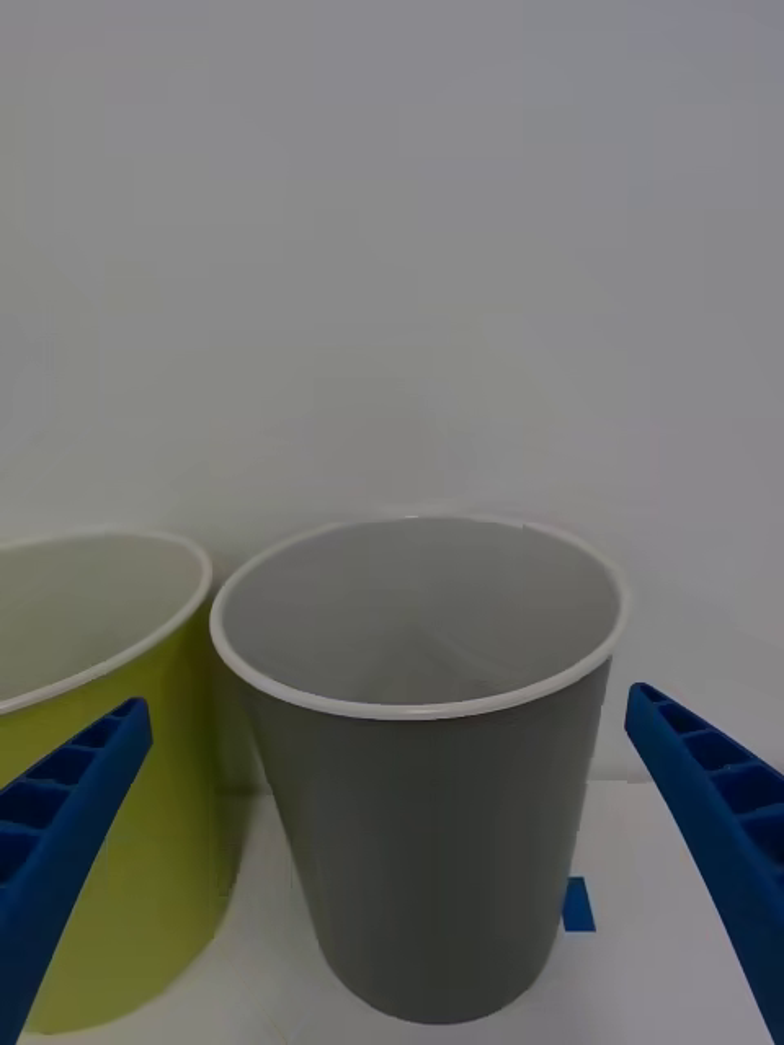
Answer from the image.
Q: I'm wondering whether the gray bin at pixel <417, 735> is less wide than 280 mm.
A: yep
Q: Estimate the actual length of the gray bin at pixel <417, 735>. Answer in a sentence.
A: Measured end to end, the gray bin at pixel <417, 735> is approximately 278 mm.
